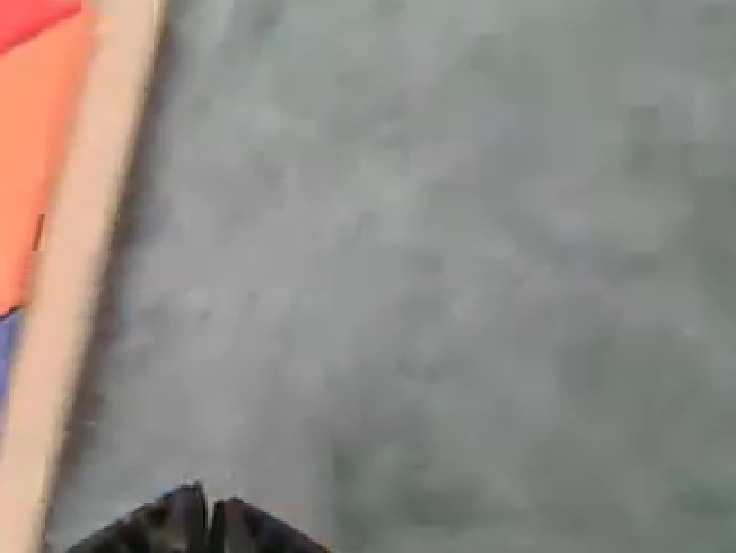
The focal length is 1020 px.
0.1 m: is the spot at (436, 371) farther than that from the camera? (Y/N) Y
Report the depth value at the spot at (177, 420). ~0.166 m
How far is the spot at (590, 303) from where the picture was taken? ~0.181 m
Need the farther of the spot at (714, 195) and the spot at (30, 127) from the camera. the spot at (714, 195)
